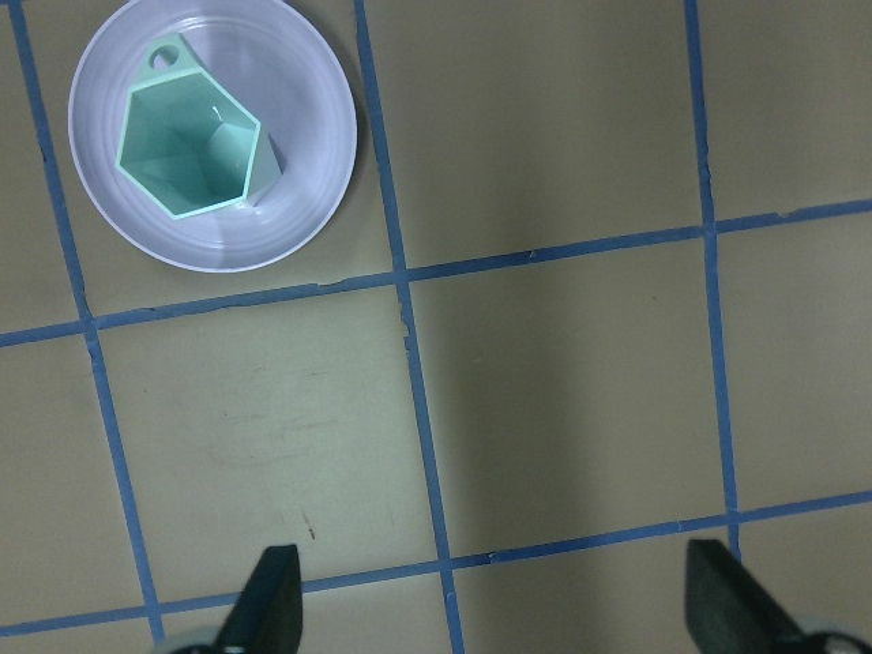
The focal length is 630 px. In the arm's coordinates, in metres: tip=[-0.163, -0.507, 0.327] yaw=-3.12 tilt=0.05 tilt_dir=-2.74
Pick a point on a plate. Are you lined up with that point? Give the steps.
Plate: pixel (300, 191)
Going straight down, the gripper lands at: (438, 361)
Error right in the image ≈ -0.101 m
Error up in the image ≈ 0.132 m
Image right, in the arm's axes = (cos(yaw), sin(yaw)) = (cos(-3.12), sin(-3.12)) = (-1.000, -0.022)
Image up, in the arm's axes = (-sin(yaw), cos(yaw)) = (0.022, -1.000)
Move = error right × image right + error up × image up = -0.101 × (-1.000, -0.022) + 0.132 × (0.022, -1.000) = (0.104, -0.130) m
Target = tip + move = (-0.163, -0.507) + (0.104, -0.130) = (-0.059, -0.637) m
Distance to move = √(0.104² + (-0.130)²) = 0.166 m
Lined up (within 0.02 m)? 0.166 ≥ 0.02, so no
